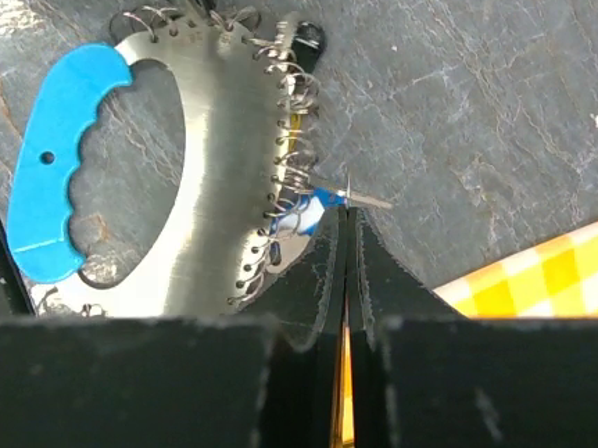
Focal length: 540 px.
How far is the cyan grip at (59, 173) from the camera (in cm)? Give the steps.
Physical size ~ 11.5 cm
Edge pixels: (32, 279), (94, 44)
Size in the image = sqrt((94 - 32)**2 + (279 - 44)**2) = 243 px
Depth = focal length * physical size / size in the image = 540 * 11.5 / 243 = 25.6 cm
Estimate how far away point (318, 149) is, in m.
0.301
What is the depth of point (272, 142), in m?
0.288
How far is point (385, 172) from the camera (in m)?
0.315
